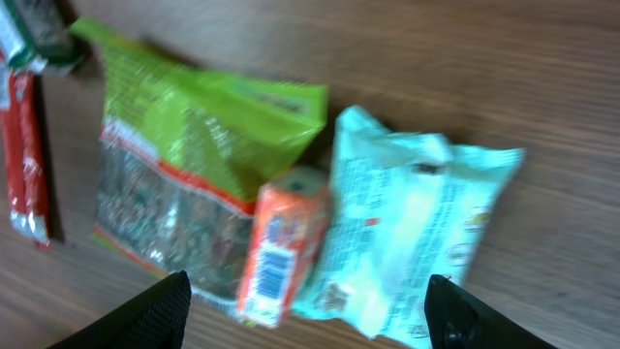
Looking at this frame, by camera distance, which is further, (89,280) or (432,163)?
(89,280)

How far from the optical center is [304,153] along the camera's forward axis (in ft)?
0.600

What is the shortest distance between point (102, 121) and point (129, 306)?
0.634 ft

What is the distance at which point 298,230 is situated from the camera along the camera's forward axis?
138 mm

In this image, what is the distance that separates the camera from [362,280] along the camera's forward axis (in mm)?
165

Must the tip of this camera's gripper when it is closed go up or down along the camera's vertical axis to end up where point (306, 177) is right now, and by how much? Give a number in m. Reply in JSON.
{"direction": "up", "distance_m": 0.033}

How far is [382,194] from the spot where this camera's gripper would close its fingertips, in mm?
65

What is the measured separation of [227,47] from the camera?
0.592ft

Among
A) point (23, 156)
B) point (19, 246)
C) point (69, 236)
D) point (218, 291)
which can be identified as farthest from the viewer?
point (19, 246)

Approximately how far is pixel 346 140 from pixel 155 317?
0.342 ft

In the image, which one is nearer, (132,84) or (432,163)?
(432,163)

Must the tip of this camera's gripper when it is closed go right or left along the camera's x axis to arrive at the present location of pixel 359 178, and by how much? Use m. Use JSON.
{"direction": "right", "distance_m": 0.025}

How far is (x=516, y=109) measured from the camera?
14.8 cm

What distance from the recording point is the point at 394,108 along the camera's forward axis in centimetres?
16.3

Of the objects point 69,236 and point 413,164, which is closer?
point 413,164

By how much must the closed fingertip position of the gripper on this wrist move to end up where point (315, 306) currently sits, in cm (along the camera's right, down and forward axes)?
(0.5, 4.2, 8.6)

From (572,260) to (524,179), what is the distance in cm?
4.9

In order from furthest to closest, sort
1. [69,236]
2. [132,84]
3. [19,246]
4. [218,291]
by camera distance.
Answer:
1. [19,246]
2. [69,236]
3. [218,291]
4. [132,84]

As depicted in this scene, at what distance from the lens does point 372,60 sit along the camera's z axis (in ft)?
0.528

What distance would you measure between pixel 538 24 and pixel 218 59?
0.529 ft

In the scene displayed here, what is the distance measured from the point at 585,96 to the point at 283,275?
0.523 ft

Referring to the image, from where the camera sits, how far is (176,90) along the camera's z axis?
15.9 cm

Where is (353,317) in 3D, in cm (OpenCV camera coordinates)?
(2.6, 8.0, 17.5)

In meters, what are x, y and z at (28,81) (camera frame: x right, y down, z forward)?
(-0.198, -0.065, 0.221)

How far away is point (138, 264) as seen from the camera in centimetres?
24.4

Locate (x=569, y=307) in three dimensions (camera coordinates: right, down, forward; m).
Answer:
(0.138, 0.071, 0.164)

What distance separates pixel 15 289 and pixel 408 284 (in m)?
0.361
